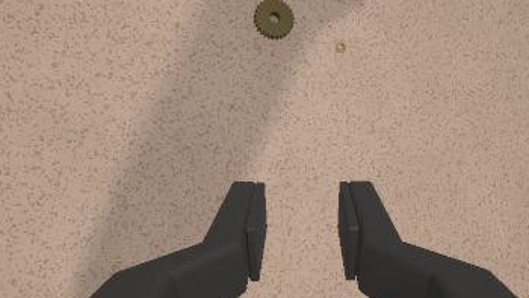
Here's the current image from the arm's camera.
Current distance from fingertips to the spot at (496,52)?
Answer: I'd put it at 373 millimetres.
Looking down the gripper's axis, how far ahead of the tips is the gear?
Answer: 233 millimetres along the approach axis.
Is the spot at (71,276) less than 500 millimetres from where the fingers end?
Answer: Yes.
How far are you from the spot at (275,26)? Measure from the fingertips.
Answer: 230 millimetres from the fingertips.
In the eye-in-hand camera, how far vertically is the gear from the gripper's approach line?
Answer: Jog 45 millimetres up.
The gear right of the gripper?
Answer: No.
